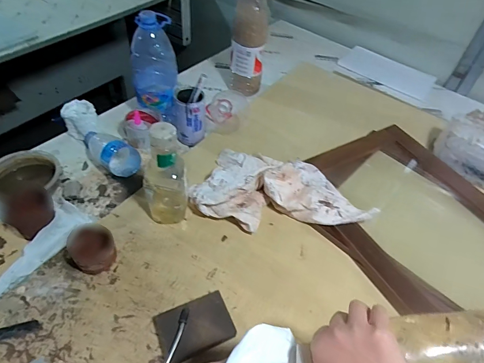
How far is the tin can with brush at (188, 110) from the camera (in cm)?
75.6
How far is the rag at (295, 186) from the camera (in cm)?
65.6
